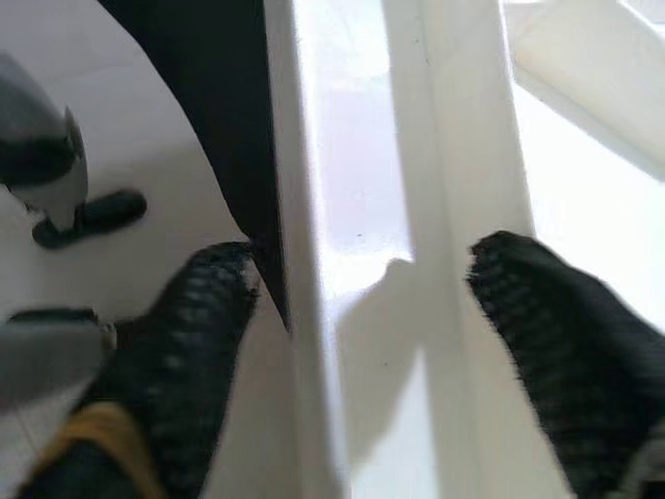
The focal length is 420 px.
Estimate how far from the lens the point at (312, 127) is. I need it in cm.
11.3
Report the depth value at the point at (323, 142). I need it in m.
0.115
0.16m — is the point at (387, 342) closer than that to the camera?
yep
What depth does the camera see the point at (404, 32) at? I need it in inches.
5.4
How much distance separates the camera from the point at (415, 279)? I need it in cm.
12.1
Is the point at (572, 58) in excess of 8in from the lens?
nope
